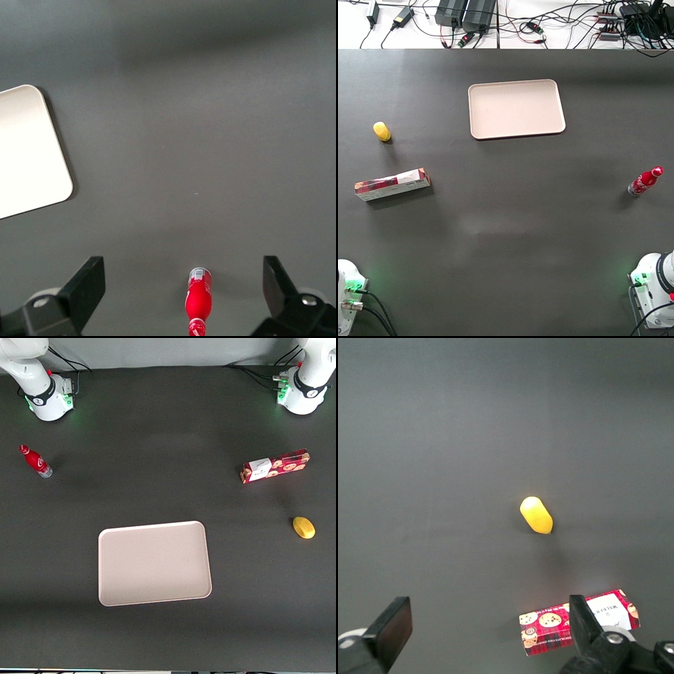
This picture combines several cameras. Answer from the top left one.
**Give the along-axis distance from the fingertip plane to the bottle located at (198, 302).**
32.3 cm

